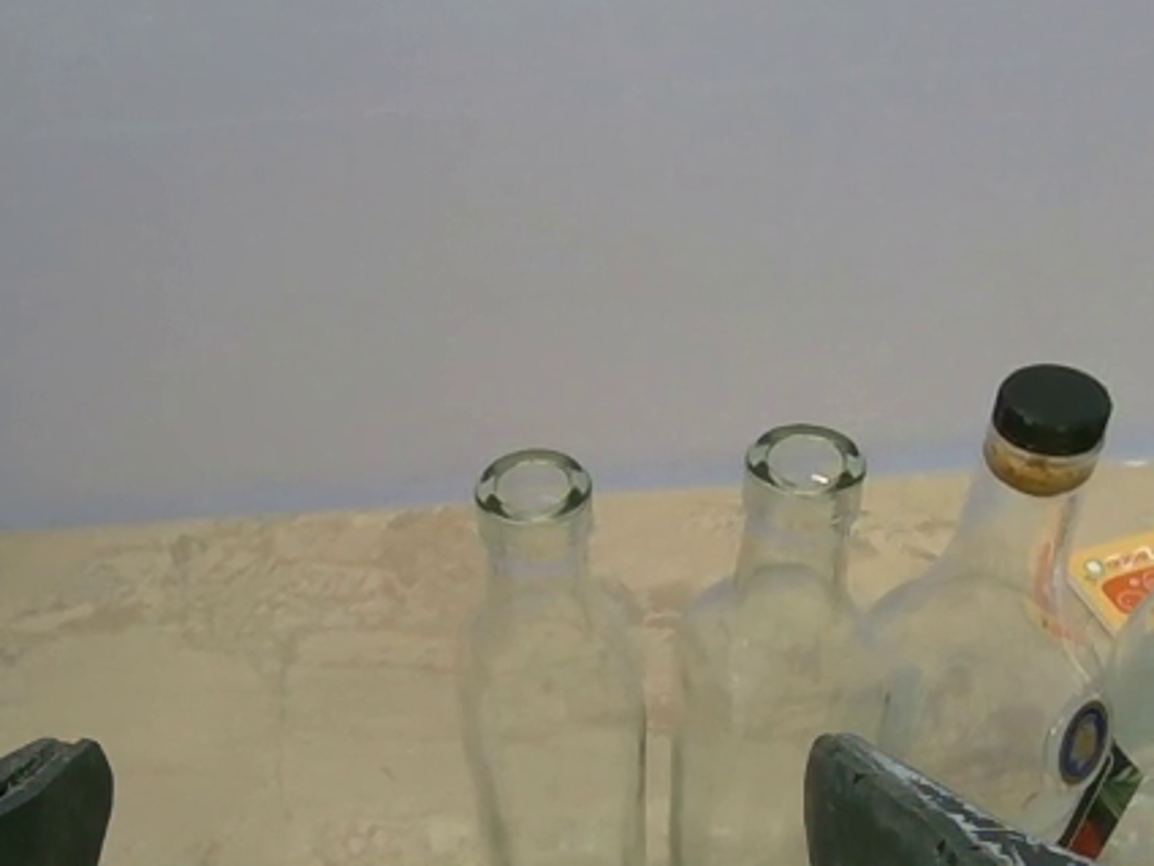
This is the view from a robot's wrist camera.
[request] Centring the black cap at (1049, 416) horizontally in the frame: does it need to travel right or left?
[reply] Left.
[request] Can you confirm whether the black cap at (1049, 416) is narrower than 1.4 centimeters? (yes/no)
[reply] No.
